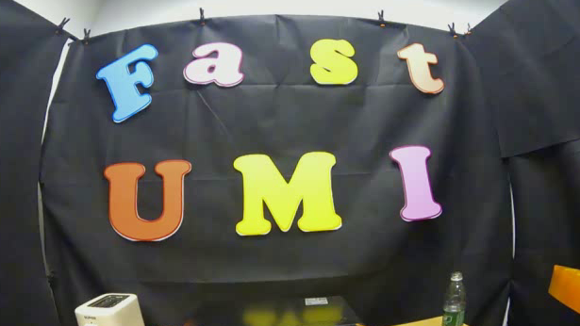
Comparing how far the surface at (488, 277) and the surface at (386, 55) are from the camera, the nearer is the surface at (488, 277).
Of the surface at (41, 120) and the surface at (463, 80), the more remote from the camera is the surface at (463, 80).
The surface at (332, 57) and the surface at (406, 227) differ in depth, and the closer of them is the surface at (406, 227).
The surface at (507, 138) has a depth from the camera of 93.8 cm.
Measured in 3D, the distance from the surface at (507, 138) to the surface at (386, 55) is 60.5 cm.
A string stretched from the surface at (463, 80) to the surface at (406, 227) would measure 73.1 cm.
The real-world distance between the surface at (488, 277) and the surface at (41, 120) is approximately 175.5 cm.
